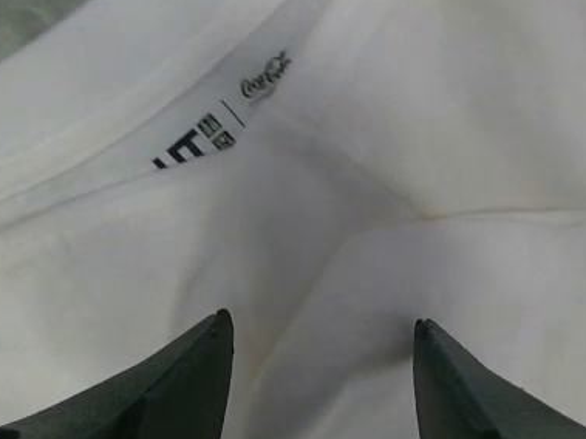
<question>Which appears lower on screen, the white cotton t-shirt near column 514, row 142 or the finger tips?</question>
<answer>the finger tips</answer>
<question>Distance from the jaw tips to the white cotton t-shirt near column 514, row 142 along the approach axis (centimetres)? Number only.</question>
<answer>4.8</answer>
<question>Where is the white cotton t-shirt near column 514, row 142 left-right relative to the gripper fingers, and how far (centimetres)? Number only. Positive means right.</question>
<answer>+5.1</answer>
